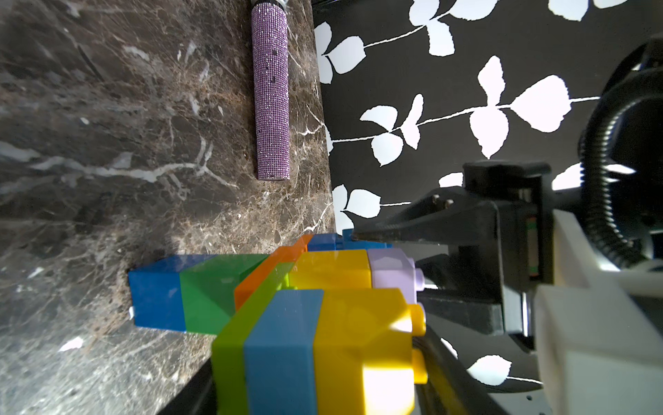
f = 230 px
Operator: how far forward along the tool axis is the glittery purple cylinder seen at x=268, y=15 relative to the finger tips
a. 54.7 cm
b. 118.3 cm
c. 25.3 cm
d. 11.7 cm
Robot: c.
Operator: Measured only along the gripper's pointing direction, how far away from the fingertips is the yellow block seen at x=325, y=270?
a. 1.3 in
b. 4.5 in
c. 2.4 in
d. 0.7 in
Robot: d.
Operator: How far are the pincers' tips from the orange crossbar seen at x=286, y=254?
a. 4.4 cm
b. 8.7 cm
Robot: a.
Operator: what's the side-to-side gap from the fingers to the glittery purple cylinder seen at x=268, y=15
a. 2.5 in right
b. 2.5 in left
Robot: b.
